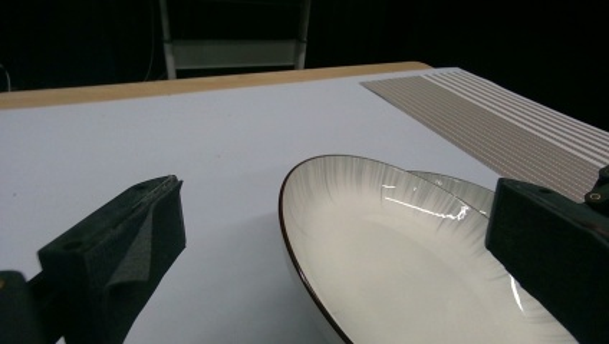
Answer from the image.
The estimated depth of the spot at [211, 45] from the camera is 1.61 m.
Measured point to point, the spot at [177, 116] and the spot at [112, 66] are 1.40 m apart.
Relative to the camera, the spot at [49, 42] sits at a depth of 1.32 m.
